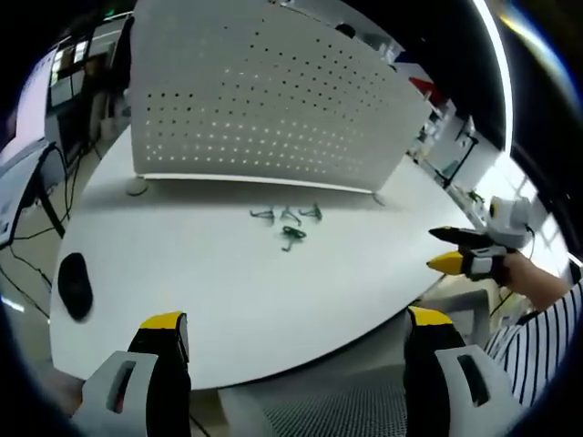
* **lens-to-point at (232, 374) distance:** 17.0 cm.
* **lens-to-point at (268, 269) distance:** 29.4 cm.
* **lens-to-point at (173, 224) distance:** 28.0 cm.
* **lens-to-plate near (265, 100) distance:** 29.7 cm.
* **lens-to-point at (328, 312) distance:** 27.7 cm.
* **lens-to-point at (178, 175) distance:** 34.7 cm.
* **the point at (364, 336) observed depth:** 27.3 cm.
